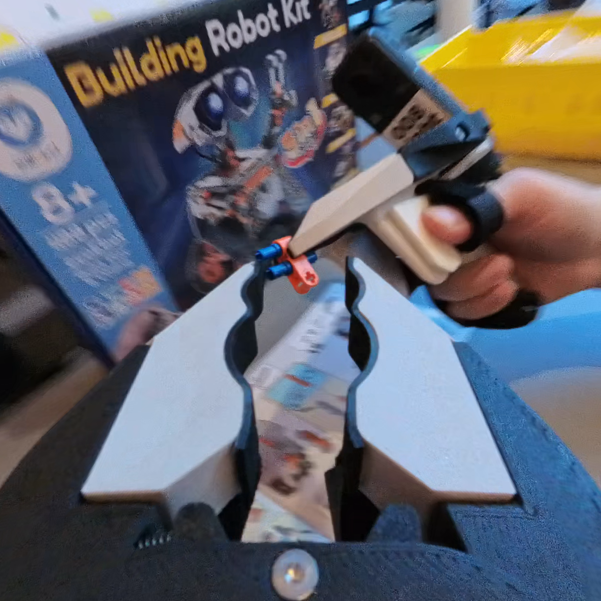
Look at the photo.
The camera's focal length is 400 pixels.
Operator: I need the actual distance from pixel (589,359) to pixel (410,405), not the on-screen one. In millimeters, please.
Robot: 247 mm
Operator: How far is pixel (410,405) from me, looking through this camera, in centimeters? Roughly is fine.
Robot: 8 cm
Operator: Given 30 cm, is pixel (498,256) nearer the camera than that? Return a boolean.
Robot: True
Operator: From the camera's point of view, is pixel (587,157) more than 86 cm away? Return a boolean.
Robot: False
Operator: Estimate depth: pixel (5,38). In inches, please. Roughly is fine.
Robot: 11 in
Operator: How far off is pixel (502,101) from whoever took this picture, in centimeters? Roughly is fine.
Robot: 45 cm
